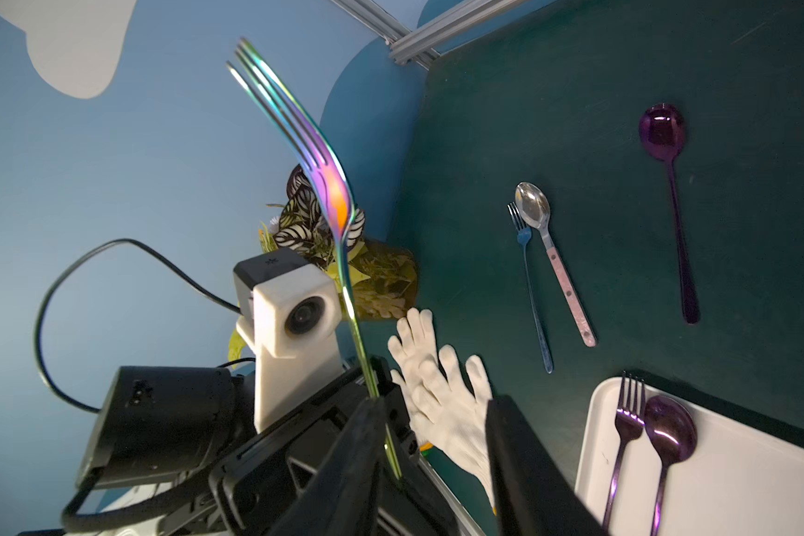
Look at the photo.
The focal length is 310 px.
When the wrist drifts left in the image from above the loose purple spoon located at (678, 239), is it going away from or toward the pink-handled silver spoon located at (557, 268)?
toward
To move the view from the loose purple spoon located at (678, 239) over to the pink-handled silver spoon located at (557, 268), should the frame pan left or right?
left
